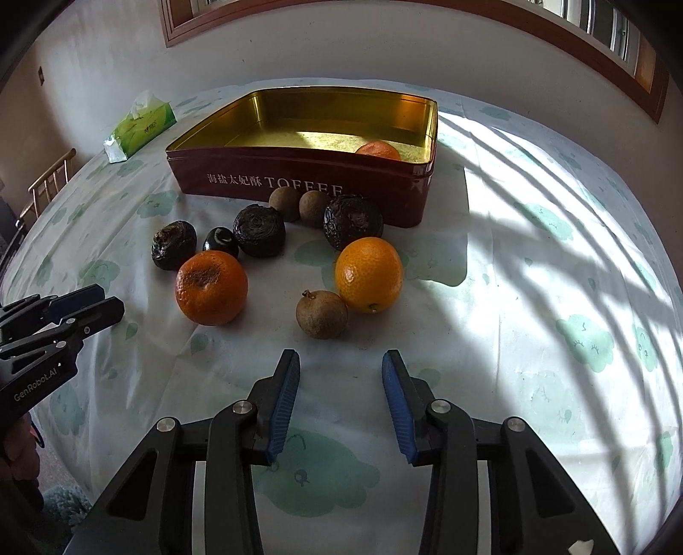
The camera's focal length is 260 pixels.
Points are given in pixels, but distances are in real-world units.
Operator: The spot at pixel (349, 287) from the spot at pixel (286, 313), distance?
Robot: 41 mm
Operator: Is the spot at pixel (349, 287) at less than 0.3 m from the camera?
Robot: yep
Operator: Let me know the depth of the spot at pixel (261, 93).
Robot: 265 mm
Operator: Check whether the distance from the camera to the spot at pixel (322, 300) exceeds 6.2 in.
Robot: nope
